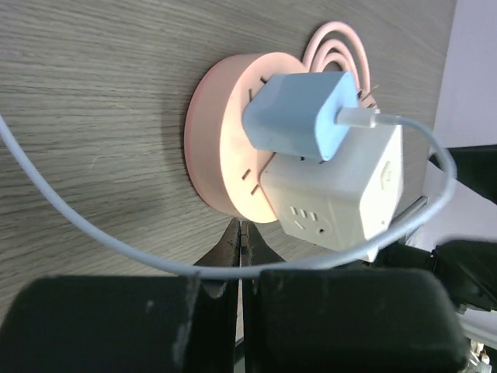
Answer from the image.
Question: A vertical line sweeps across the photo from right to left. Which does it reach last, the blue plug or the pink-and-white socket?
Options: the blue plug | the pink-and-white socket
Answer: the pink-and-white socket

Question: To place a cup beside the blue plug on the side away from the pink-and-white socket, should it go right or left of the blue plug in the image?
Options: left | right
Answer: right

